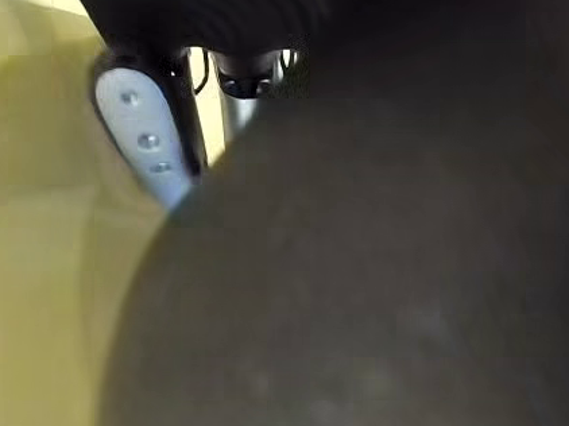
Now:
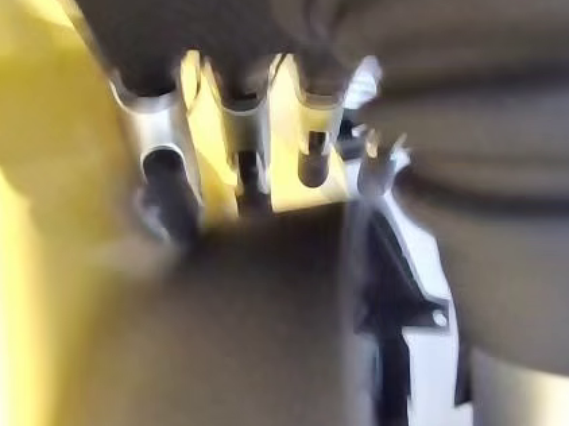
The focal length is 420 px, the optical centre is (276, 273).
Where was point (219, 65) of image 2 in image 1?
on the gripper
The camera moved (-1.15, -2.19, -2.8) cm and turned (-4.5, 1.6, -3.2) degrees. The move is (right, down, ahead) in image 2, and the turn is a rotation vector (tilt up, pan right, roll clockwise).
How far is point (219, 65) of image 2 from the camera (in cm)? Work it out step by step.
Match in image 1: it moves with the camera, so can't triangulate
Depth by eye ≈ 7.8 cm
